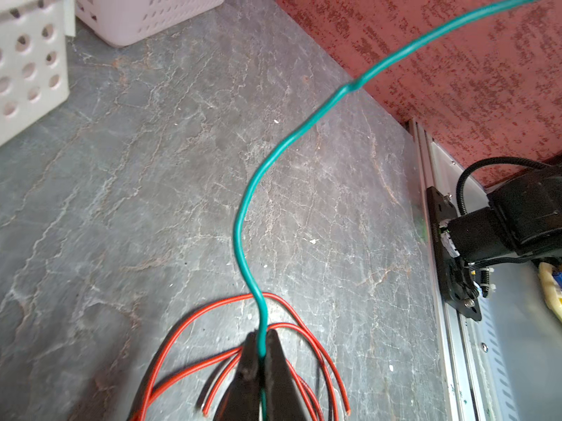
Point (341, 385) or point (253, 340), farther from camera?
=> Point (341, 385)
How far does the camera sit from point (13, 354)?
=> 96 millimeters
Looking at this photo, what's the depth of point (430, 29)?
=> 466 millimeters
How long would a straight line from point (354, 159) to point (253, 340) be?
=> 306 millimeters
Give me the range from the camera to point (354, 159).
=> 348 millimeters
